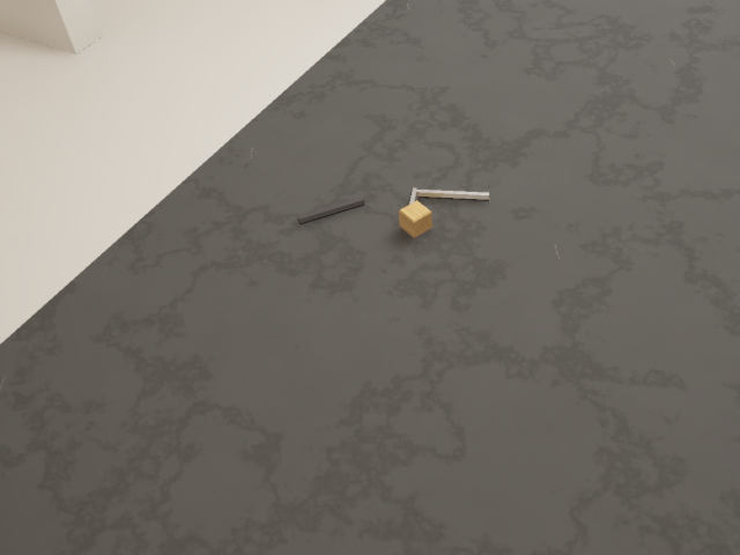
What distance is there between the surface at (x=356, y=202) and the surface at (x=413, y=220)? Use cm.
8
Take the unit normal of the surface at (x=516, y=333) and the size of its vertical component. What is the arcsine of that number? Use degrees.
90
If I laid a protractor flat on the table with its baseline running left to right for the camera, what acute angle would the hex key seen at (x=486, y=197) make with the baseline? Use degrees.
10
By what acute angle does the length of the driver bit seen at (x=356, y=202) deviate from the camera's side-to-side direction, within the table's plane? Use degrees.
20
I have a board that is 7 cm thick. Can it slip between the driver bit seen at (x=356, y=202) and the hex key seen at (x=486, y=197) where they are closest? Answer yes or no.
no
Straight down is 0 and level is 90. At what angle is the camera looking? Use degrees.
44
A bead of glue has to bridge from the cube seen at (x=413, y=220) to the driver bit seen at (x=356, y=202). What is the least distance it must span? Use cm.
5
